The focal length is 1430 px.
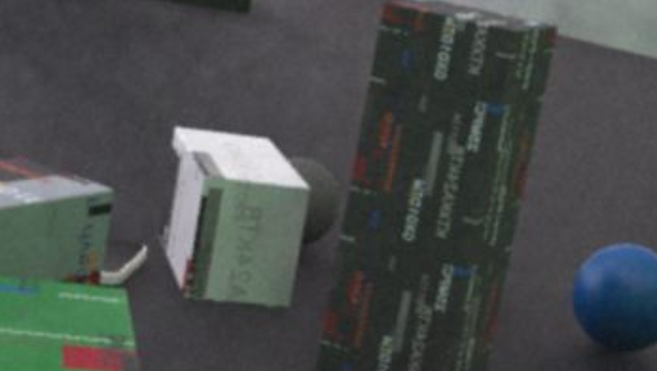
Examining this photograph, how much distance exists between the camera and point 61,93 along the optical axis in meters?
1.39

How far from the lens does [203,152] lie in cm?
89.2

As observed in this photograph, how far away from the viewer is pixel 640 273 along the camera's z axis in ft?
2.85

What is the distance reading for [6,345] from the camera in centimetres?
51.9

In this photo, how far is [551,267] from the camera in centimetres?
107.2

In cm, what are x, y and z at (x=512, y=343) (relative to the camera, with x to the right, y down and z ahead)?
(11.2, 9.6, 87.6)

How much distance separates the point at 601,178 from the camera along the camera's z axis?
1.46m

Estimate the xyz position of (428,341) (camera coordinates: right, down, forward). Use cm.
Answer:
(5.2, 8.1, 74.2)

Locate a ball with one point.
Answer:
(625,298)

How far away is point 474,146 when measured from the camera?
2.354 ft

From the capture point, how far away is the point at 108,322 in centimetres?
56.2
